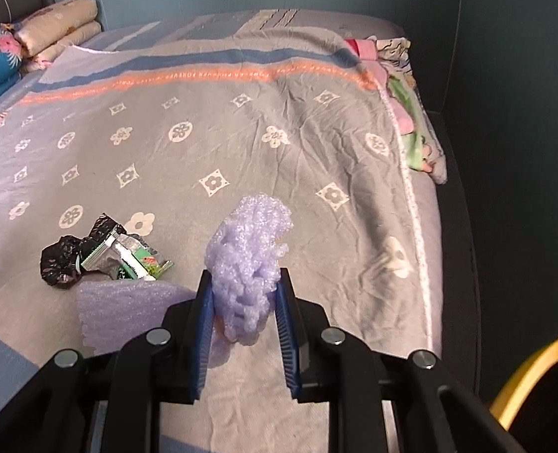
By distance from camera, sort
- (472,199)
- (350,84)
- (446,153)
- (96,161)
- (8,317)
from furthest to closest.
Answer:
1. (446,153)
2. (472,199)
3. (350,84)
4. (96,161)
5. (8,317)

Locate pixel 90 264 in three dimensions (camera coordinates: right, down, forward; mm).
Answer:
(-207, 47, 291)

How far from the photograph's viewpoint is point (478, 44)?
2.807 ft

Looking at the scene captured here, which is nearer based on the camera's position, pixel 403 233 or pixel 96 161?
pixel 403 233

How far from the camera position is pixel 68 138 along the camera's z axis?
50.6cm

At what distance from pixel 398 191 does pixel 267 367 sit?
0.257 metres

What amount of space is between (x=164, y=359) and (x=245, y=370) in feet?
0.666

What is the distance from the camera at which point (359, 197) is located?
36.5 cm

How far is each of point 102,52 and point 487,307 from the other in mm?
1464

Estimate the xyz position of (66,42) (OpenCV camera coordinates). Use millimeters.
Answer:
(-1184, -1032, 1185)

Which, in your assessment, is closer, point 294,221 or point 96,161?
point 294,221

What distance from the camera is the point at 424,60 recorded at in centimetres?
124.2

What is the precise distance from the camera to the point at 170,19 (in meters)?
1.351

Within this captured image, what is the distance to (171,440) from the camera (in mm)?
203

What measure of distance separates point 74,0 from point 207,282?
211.1cm

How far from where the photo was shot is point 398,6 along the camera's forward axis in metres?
1.075

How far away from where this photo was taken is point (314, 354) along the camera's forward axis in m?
0.080

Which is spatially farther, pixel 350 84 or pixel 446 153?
pixel 446 153

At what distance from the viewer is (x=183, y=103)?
52.8 centimetres

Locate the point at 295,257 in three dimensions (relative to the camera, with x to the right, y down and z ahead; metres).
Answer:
(0.018, 0.034, 0.329)

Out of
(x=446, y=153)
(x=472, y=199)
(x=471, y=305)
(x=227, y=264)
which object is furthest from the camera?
(x=446, y=153)

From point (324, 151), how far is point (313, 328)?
0.363 meters

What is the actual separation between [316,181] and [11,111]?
3.062 feet
